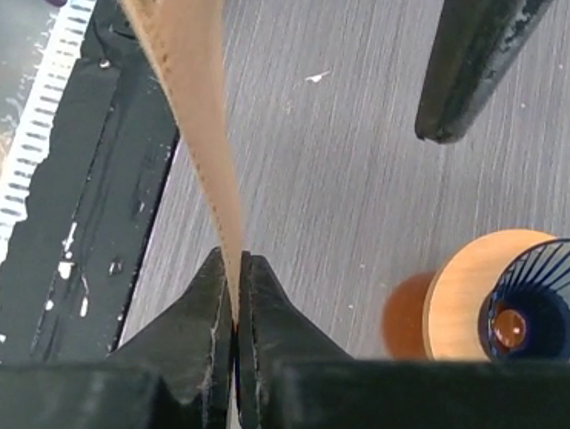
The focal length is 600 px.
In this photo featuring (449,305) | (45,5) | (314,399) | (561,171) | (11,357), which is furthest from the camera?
(561,171)

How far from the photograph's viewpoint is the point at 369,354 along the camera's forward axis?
0.494 metres

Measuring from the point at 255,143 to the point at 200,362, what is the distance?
43.9 centimetres

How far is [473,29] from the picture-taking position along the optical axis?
110mm

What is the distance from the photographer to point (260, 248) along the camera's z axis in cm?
49.7

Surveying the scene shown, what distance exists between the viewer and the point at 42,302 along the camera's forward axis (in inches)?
18.33

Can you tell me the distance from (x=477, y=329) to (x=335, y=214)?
0.582 feet

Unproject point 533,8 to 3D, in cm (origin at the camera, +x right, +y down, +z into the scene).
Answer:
(4.3, -3.6, 10.5)

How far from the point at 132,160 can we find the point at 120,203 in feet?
0.123

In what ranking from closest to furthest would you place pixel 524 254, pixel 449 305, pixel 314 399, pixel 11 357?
pixel 314 399 → pixel 524 254 → pixel 449 305 → pixel 11 357

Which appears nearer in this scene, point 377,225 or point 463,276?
point 463,276

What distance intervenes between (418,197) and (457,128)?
0.406 metres

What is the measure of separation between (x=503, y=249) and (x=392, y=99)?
8.11 inches

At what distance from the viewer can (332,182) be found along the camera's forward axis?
1.687 feet

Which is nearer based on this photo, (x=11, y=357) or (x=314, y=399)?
(x=314, y=399)

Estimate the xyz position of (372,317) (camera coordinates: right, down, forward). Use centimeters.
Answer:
(7.1, 8.4, 49.9)

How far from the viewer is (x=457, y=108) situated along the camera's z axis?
0.120 meters

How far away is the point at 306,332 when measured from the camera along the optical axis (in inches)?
3.68

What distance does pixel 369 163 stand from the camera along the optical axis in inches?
20.52

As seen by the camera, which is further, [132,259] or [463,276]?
[132,259]

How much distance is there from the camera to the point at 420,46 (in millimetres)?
546

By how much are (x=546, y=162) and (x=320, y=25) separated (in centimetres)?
23.4

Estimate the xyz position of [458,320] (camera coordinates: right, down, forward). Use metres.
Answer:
(0.102, 0.062, 0.362)
